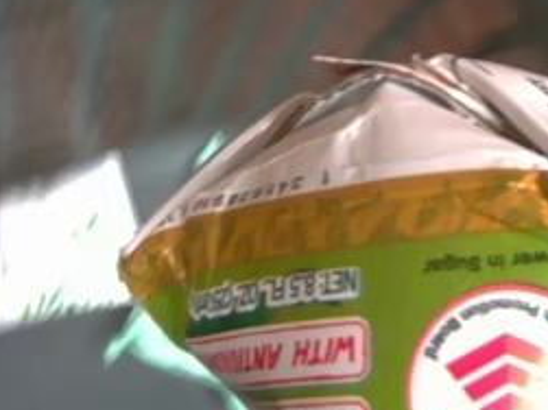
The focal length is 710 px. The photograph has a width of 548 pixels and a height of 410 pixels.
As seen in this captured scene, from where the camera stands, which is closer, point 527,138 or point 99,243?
point 527,138

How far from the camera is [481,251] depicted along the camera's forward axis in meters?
0.058

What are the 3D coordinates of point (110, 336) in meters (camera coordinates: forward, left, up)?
(0.383, 0.080, -0.067)

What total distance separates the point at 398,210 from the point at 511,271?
0.036ft

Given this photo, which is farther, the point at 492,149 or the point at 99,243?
the point at 99,243

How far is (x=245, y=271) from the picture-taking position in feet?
0.218

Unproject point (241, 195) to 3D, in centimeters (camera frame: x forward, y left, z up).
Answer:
(6.9, 0.3, 0.1)

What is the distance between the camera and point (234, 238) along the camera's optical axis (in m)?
0.068

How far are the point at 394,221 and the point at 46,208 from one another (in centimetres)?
32.5

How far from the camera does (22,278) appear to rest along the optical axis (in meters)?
0.354

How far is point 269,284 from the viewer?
0.065 meters

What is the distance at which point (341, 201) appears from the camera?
63 millimetres

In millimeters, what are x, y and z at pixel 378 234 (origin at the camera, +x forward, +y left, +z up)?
(60, -9, -3)

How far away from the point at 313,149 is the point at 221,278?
0.015 m

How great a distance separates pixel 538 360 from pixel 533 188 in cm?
1.5

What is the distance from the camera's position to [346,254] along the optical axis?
2.41 inches

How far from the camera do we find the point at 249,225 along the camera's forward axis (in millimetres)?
67

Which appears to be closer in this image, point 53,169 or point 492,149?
point 492,149

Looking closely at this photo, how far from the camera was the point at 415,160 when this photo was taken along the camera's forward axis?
62 millimetres

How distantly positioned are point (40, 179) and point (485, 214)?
0.338 m
